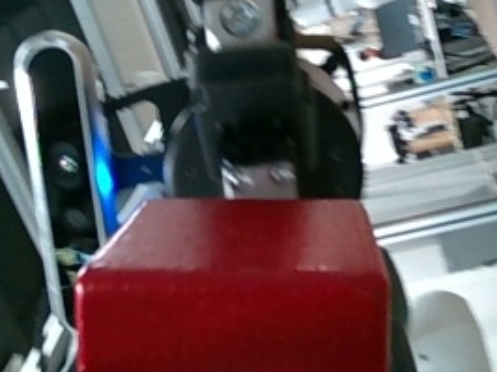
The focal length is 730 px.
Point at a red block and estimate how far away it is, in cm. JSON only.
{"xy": [232, 316], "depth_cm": 11.4}
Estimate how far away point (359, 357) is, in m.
0.11
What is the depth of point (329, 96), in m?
0.27
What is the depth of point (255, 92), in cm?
23.7
